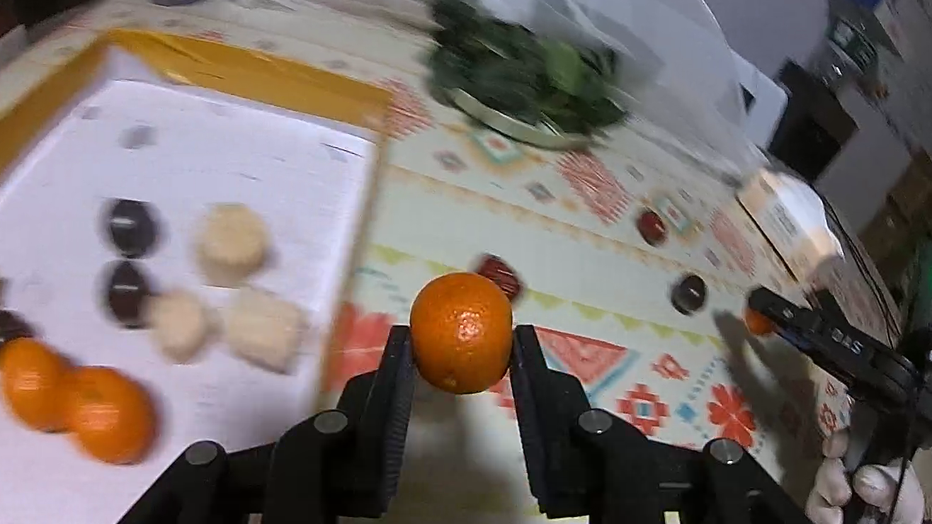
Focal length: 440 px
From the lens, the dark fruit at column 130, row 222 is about 15.7 centimeters away.
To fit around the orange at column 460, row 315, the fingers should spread 2.6 centimeters.
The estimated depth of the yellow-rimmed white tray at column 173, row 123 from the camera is 23.2 centimeters.
